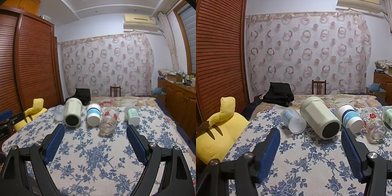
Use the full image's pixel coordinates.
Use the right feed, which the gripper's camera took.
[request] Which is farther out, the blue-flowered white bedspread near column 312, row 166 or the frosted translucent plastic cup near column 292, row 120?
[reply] The frosted translucent plastic cup is the more distant one.
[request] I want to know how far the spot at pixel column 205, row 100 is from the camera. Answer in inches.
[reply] Somewhere near 27.3 inches.
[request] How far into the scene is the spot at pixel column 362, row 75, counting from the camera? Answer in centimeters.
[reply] 201.8 centimeters or so.
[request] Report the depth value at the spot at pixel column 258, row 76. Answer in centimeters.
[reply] About 224.6 centimeters.
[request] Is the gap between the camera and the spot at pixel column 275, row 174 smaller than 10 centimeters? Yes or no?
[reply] No
